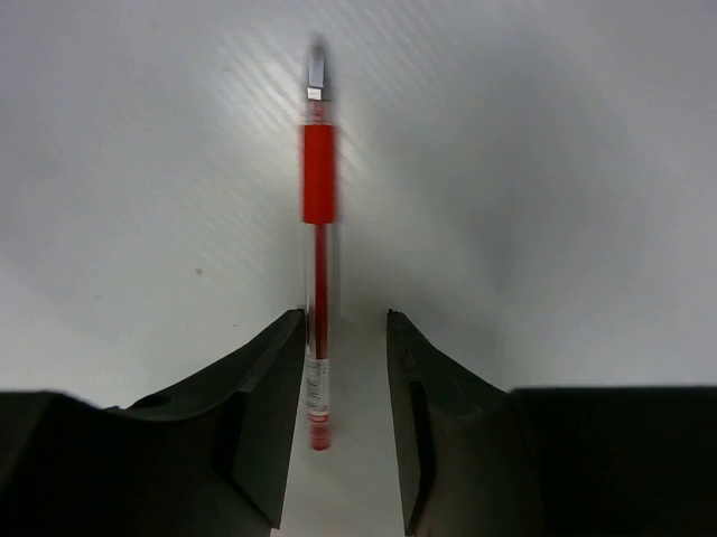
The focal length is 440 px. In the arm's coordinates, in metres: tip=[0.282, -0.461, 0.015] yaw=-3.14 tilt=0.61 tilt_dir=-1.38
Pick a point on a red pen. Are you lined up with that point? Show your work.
Red pen: pixel (319, 144)
Spot straight below the gripper: (344, 320)
Gap right in the image: about -0.006 m
Gap up in the image: about 0.058 m
Image right, in the arm's axes = (cos(yaw), sin(yaw)) = (cos(-3.14), sin(-3.14)) = (-1.000, -0.002)
Image up, in the arm's axes = (-sin(yaw), cos(yaw)) = (0.002, -1.000)
Move = gap right * image right + gap up * image up = -0.006 * (-1.000, -0.002) + 0.058 * (0.002, -1.000) = (0.006, -0.058) m
Goal = tip + move = (0.282, -0.461) + (0.006, -0.058) = (0.288, -0.519) m
Distance to move = sqrt(0.006^2 + (-0.058)^2) = 0.058 m
Lined up (within 0.02 m)? 0.058 >= 0.02, so no
